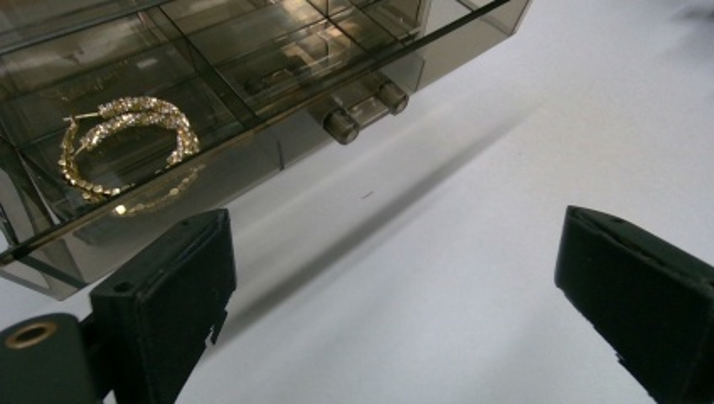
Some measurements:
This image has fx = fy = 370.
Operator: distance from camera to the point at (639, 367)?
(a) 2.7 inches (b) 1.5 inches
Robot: a
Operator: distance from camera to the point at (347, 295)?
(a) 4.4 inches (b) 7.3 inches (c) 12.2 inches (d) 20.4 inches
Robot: b
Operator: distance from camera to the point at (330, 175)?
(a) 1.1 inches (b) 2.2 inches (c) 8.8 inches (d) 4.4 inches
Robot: c
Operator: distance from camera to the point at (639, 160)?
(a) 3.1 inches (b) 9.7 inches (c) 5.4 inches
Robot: b
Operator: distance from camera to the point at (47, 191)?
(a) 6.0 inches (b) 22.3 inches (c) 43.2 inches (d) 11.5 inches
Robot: a
